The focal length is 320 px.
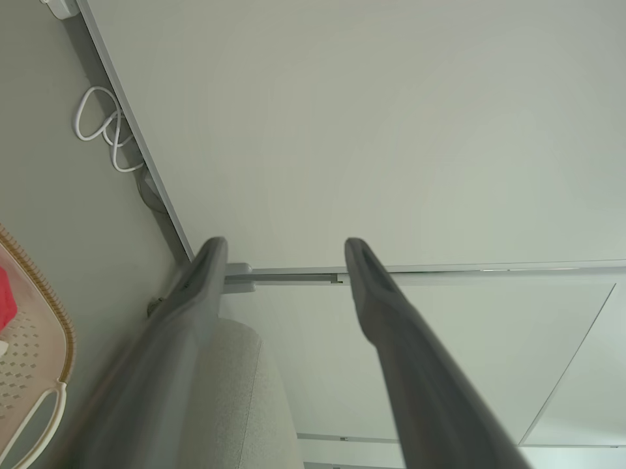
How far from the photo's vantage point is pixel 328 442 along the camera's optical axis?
159.4cm

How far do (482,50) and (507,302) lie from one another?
27.41 inches

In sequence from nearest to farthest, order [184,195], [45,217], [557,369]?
1. [45,217]
2. [184,195]
3. [557,369]

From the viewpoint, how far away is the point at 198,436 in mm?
500

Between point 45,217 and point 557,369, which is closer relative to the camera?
point 45,217

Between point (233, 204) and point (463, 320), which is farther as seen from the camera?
point (463, 320)

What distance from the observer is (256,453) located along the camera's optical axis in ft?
1.769

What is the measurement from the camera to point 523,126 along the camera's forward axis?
2.082ft

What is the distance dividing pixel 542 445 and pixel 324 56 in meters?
1.857

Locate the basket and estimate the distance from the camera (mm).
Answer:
[37, 351], 392 mm

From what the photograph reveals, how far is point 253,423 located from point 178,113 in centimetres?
62.7

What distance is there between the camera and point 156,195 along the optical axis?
0.830 m

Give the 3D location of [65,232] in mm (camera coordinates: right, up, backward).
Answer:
(-465, 4, -565)

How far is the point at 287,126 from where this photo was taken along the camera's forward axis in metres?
0.660

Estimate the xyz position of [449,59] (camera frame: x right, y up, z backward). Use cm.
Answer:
(24.8, 31.7, -56.8)

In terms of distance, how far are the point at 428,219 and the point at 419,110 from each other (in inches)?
10.80

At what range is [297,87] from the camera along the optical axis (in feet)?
1.996

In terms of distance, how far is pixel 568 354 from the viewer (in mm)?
1059
